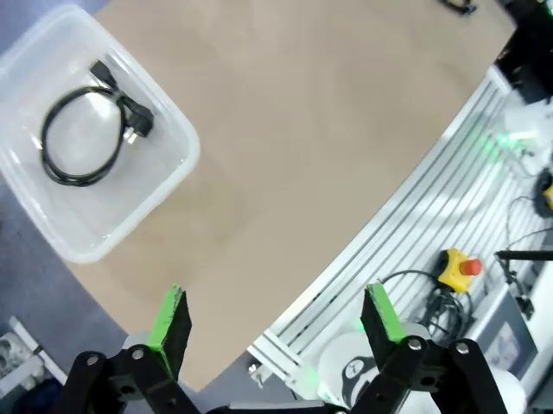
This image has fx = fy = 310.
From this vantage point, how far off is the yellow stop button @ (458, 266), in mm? 601 millimeters
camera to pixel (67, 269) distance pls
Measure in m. 1.159 meters
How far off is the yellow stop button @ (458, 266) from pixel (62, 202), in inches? 29.5 inches
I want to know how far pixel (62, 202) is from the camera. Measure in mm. 371 millimeters
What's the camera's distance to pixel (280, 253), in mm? 448 millimeters
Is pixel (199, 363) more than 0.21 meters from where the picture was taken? Yes
